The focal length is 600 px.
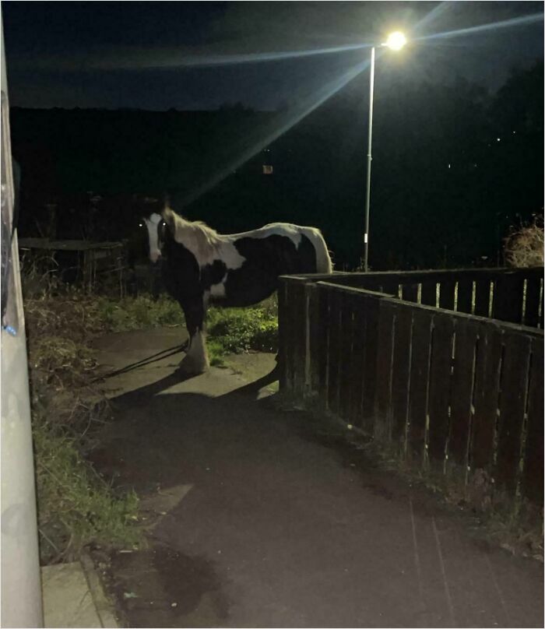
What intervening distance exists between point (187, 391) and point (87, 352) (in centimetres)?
125

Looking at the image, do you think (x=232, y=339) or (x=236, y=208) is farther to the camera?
(x=236, y=208)

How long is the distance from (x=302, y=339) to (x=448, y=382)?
7.60 ft

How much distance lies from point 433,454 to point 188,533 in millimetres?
1898

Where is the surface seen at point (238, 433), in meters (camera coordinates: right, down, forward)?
(-0.32, 1.14, 5.73)

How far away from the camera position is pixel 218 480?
472 cm

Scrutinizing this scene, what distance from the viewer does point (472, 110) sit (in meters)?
32.7

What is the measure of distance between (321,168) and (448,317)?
33.5m

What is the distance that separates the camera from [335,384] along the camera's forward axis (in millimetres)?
5914

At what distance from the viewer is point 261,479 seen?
4.73 m

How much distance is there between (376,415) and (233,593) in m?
2.30

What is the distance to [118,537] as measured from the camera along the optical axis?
3783mm

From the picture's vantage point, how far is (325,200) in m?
36.2

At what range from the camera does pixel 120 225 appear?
23609 mm

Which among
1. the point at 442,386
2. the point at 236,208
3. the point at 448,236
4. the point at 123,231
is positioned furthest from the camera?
the point at 236,208

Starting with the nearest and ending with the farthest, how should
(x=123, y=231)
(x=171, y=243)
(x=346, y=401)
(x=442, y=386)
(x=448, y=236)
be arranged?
(x=442, y=386)
(x=346, y=401)
(x=171, y=243)
(x=123, y=231)
(x=448, y=236)

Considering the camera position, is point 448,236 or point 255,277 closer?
point 255,277

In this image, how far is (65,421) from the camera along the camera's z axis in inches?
205

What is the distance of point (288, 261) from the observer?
27.0 feet

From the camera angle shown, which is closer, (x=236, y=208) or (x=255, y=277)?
(x=255, y=277)

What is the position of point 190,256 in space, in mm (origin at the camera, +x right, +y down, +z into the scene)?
(-1083, -765, 7945)

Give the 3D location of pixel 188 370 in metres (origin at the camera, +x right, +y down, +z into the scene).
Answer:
(-1.10, 0.72, 7.83)

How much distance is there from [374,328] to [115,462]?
248 centimetres
